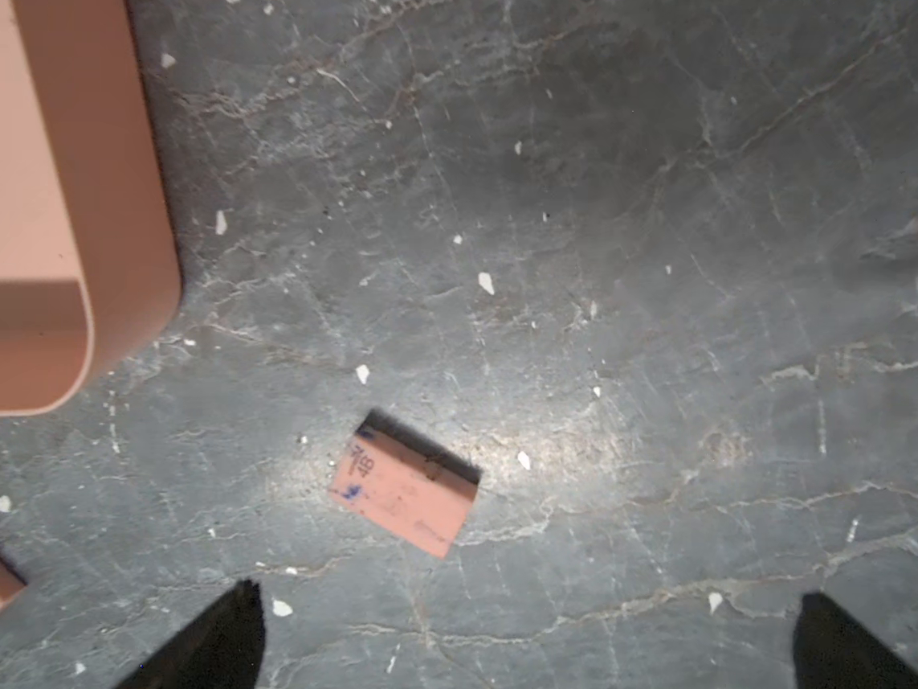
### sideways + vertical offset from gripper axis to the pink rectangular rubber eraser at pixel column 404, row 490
Left 4.5 centimeters / down 4.4 centimeters.

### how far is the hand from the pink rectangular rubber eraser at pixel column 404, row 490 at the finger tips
9.7 centimeters.

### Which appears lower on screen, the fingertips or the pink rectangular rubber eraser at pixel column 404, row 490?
The fingertips.

